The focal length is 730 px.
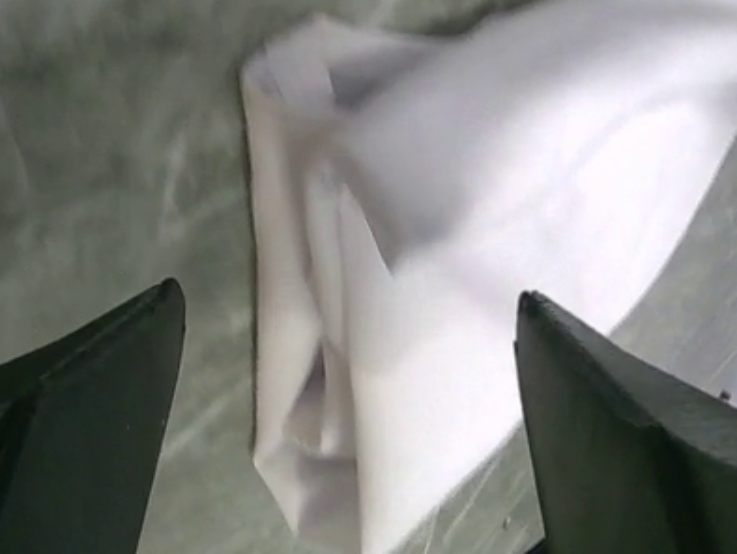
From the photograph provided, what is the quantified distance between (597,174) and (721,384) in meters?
0.64

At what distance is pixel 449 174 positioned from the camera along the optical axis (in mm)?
170

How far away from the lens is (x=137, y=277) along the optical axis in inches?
7.54

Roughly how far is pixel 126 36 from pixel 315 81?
0.05 metres

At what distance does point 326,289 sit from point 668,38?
13.5cm

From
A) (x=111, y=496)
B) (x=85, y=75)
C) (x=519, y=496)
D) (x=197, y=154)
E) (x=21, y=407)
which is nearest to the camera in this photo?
(x=21, y=407)

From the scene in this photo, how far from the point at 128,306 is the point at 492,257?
0.13 m

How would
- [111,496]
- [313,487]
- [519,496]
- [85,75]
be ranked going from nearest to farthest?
[111,496]
[85,75]
[313,487]
[519,496]

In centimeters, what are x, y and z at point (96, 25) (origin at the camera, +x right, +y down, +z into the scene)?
(-5.7, -5.2, 14.8)

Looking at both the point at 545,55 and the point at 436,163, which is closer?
the point at 436,163

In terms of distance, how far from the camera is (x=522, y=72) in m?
0.19

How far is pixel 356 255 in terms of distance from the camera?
17.5 cm

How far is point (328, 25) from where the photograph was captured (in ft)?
0.61

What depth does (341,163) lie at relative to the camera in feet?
0.53

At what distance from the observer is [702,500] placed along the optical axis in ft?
0.21

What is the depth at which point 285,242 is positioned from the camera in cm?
19.8

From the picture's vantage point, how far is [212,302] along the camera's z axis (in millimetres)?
214

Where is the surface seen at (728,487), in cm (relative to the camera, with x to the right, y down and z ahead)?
(3.0, 1.7, 6.1)

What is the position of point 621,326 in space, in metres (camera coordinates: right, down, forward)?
(0.163, 0.031, 0.472)

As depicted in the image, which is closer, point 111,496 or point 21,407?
point 21,407

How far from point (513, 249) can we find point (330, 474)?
0.10 meters

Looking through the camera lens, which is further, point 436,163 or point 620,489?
point 436,163

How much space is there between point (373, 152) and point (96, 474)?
8.8 cm
